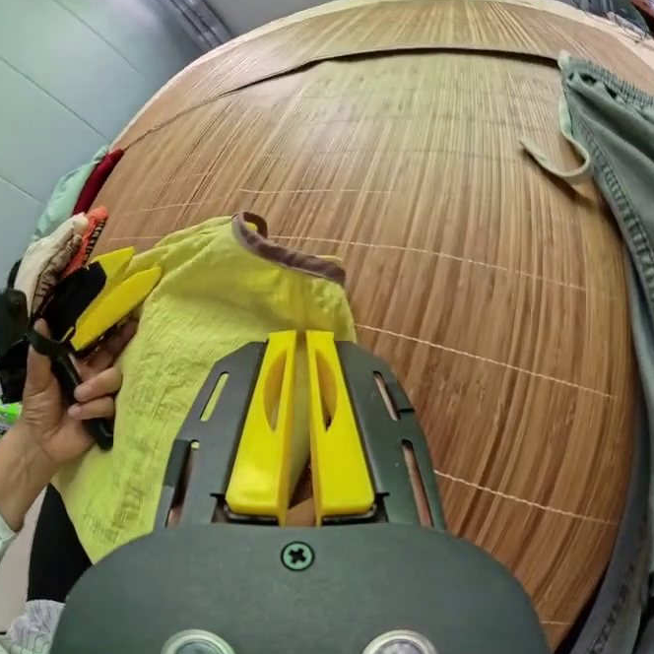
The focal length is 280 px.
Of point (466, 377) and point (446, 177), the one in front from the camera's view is point (466, 377).
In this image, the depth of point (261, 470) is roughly 63 millimeters.
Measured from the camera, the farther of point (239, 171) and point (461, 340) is point (239, 171).
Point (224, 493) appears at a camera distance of 56 millimeters.
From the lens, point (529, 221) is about 161 millimeters away.
